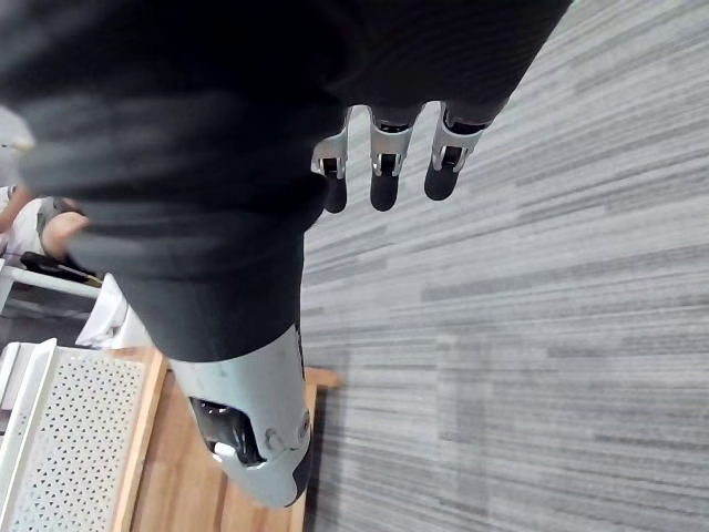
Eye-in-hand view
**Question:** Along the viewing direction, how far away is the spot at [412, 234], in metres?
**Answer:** 0.860 m

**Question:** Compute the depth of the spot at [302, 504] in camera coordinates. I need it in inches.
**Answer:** 28.9 in

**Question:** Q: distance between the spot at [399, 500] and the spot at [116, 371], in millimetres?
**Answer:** 590 mm

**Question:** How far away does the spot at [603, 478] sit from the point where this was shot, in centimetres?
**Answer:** 48.8 cm

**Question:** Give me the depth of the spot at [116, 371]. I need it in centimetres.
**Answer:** 54.4 cm

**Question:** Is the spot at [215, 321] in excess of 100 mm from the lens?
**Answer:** No

